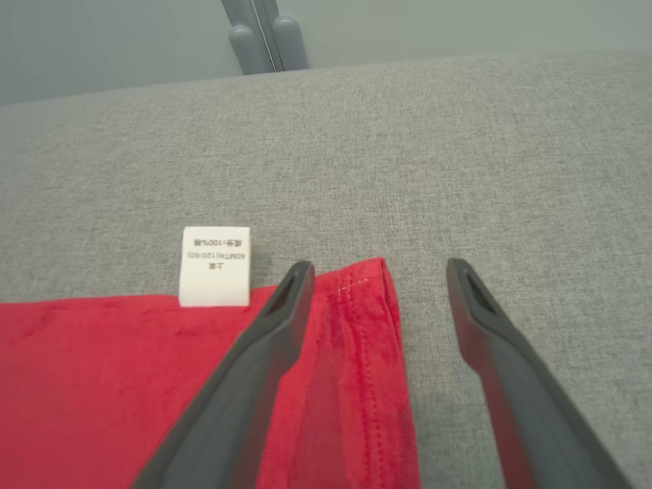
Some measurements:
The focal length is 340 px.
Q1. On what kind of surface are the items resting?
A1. A grey, fabric-like surface.

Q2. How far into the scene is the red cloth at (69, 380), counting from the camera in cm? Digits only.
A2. 14.1

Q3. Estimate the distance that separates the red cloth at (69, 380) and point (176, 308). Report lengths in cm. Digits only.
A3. 4.8

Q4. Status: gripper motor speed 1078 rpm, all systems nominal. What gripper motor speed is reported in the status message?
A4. The reported gripper motor speed is 1078 rpm.

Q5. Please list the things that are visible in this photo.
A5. The photo shows a red cloth with a white label, two dark gripper fingers, a grey fabric surface and part of a grey object at the top edge.

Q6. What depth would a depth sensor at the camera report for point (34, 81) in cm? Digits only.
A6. 52.3

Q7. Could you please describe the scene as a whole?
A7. A piece of red fabric with stitched edges lies on a grey textile surface, with a white printed label at its upper edge. Two dark gripper fingers extend from the bottom of the view, near a corner of the fabric. Part of a grey object with two rounded ends is visible at the top, against a pale background.

